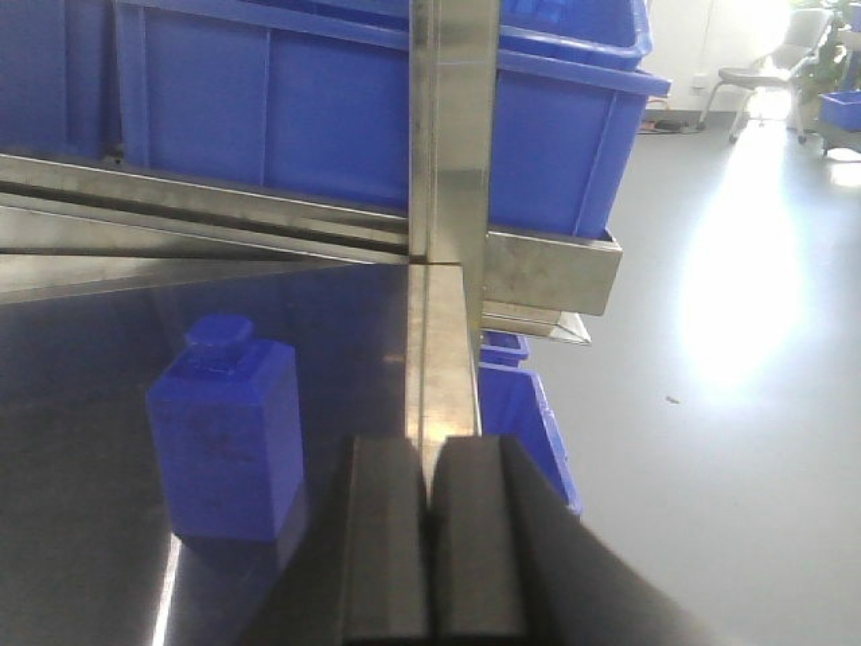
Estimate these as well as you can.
> Suppose the left side of the image were blacked out. Would the small blue bin @ (246, 93) be hidden?
yes
> Suppose the image is mirrored so that its top and bottom trade places. Is the similar blue block @ (222, 407) then on the right or left side?
left
> If you covered the half of the photo that does show the small blue bin @ (246, 93), which half would stay visible, right or left?
right
